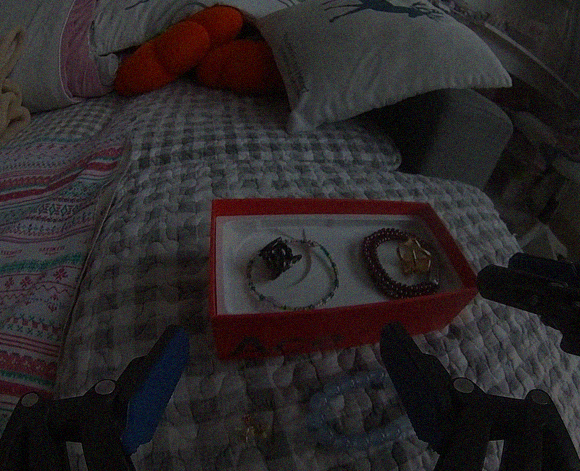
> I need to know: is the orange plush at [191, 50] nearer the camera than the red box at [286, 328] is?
nope
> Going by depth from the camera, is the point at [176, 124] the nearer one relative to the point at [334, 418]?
nope
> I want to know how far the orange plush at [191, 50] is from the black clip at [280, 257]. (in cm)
58 cm
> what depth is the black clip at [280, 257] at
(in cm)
18 cm
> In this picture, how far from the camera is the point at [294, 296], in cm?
18 cm
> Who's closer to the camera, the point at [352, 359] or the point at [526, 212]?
the point at [352, 359]
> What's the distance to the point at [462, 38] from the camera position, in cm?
34 cm
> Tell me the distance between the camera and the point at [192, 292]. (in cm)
21 cm
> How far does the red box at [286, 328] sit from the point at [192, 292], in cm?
9 cm
